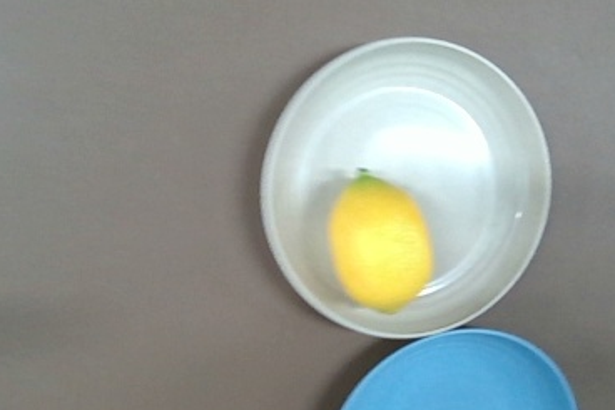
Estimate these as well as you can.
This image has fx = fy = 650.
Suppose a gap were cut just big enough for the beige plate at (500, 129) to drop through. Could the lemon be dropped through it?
yes

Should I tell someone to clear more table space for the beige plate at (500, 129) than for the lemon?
yes

